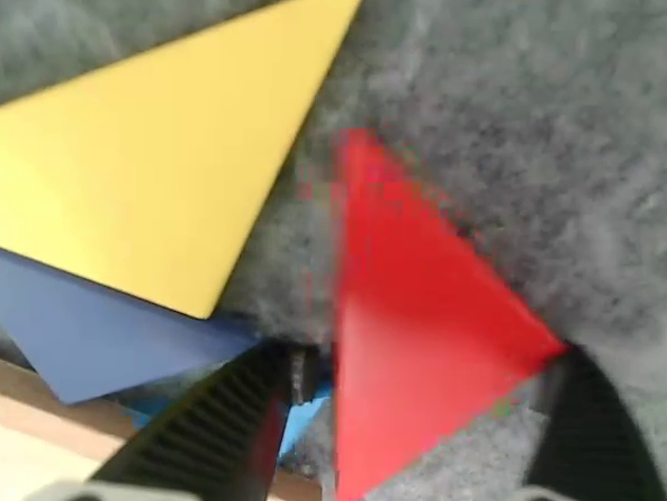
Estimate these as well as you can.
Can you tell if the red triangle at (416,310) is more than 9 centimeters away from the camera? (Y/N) Y.
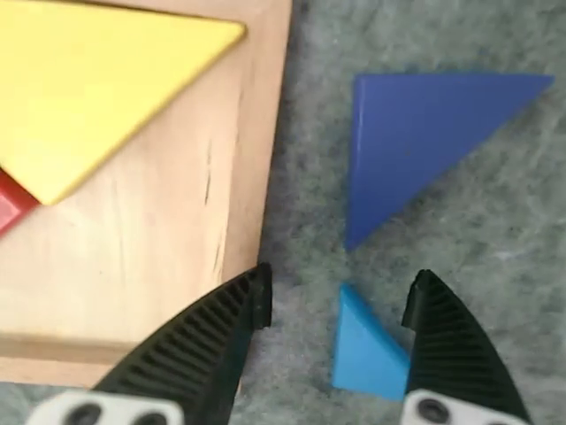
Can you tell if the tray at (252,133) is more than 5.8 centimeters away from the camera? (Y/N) Y.
